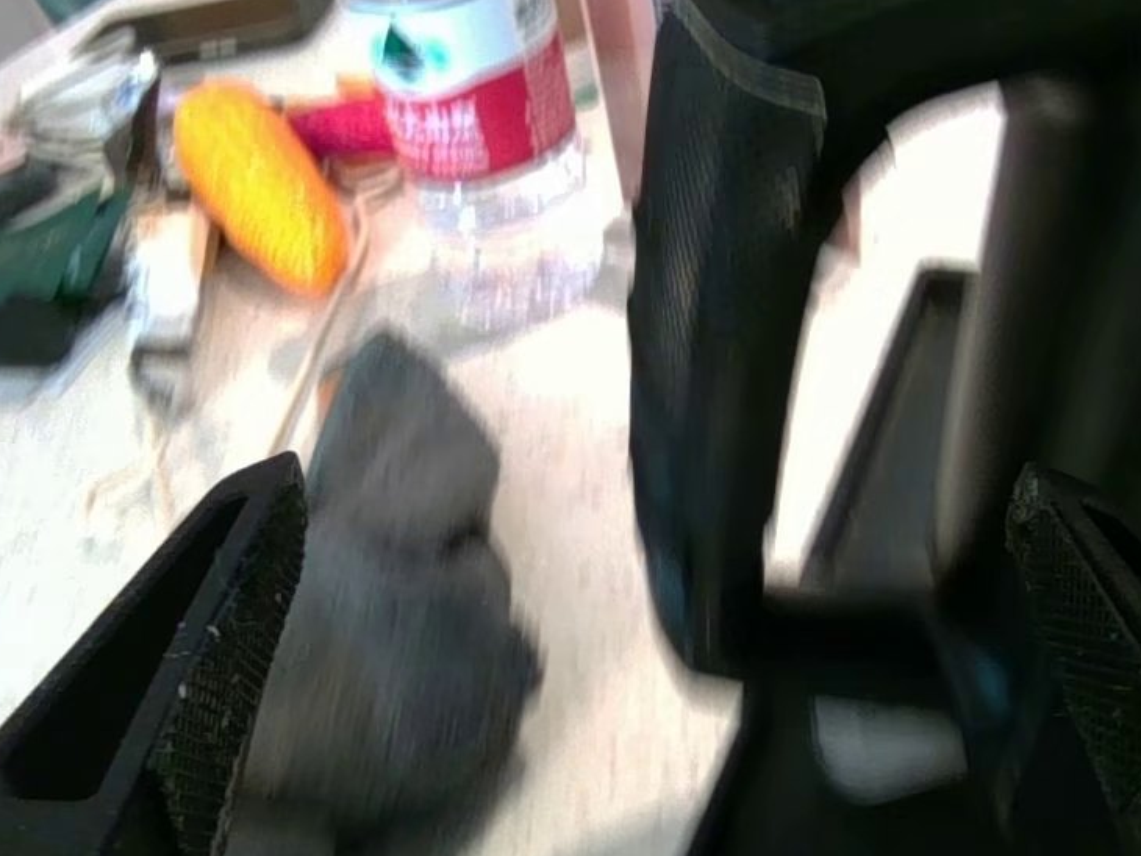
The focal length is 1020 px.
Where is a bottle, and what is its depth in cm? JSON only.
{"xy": [468, 41], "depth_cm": 30.1}
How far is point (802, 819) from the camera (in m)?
0.227
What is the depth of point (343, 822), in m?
0.216
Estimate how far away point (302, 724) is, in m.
0.212
